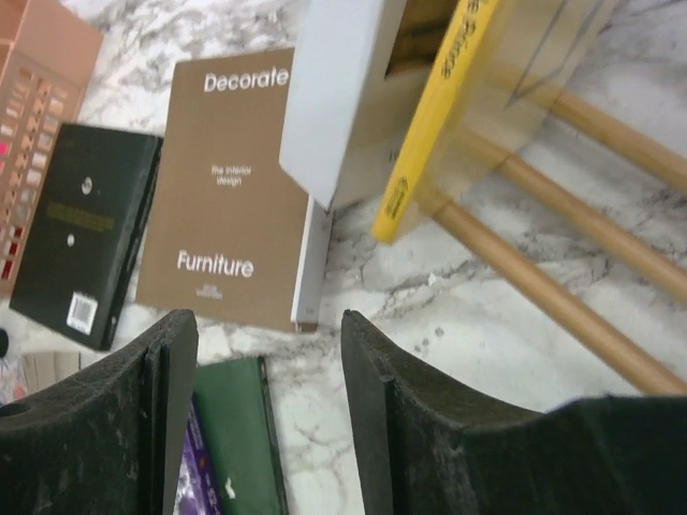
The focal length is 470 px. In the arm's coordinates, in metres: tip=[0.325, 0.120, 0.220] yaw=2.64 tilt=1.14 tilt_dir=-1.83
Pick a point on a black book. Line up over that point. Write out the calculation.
Black book: at (83, 241)
Going straight down, the gripper lands at: (411, 340)
Offset right in the image ~ -0.315 m
Offset up in the image ~ 0.104 m
Image right, in the arm's axes = (cos(yaw), sin(yaw)) = (cos(2.64), sin(2.64)) = (-0.877, 0.481)
Image up, in the arm's axes = (-sin(yaw), cos(yaw)) = (-0.481, -0.877)
Move = offset right * image right + offset up * image up = -0.315 * (-0.877, 0.481) + 0.104 * (-0.481, -0.877) = (0.226, -0.243) m
New position = tip + move = (0.325, 0.120) + (0.226, -0.243) = (0.551, -0.123) m
Length of the move = sqrt(0.226**2 + (-0.243)**2) = 0.332 m
Lined up to begin with (within 0.02 m)? 0.332 >= 0.02, so no
